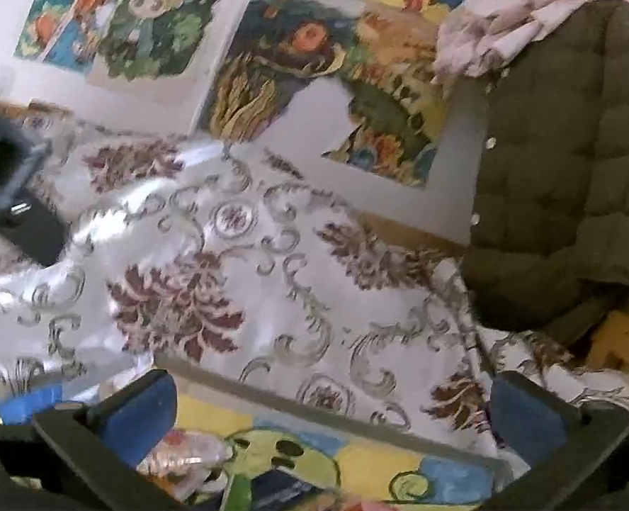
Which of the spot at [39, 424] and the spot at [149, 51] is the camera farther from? The spot at [149, 51].
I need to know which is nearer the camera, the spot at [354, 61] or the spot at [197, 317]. The spot at [197, 317].
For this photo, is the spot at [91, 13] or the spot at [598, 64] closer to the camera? The spot at [598, 64].
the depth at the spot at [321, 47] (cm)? 114.8 centimeters.
